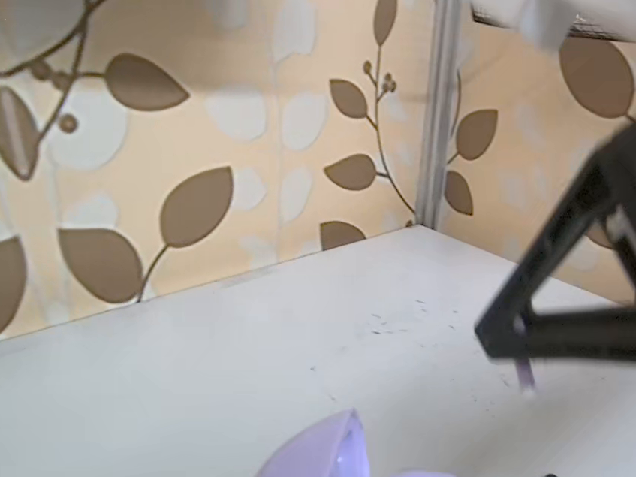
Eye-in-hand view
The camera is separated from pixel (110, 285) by 63.1 cm.
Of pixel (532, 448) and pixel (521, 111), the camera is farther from pixel (521, 111).
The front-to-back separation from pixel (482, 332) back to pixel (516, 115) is 61.5 cm.
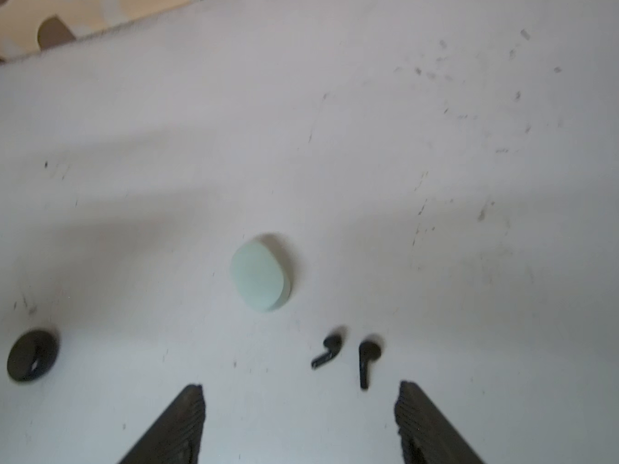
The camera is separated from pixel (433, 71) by 30.8 cm.
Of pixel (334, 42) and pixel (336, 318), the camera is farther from pixel (334, 42).
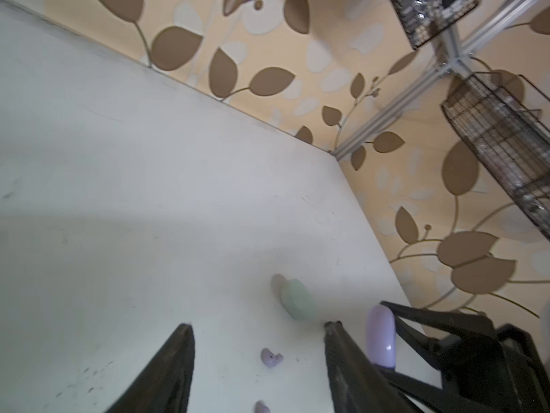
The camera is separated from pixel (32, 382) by 15.1 cm.
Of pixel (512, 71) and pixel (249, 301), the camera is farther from pixel (512, 71).
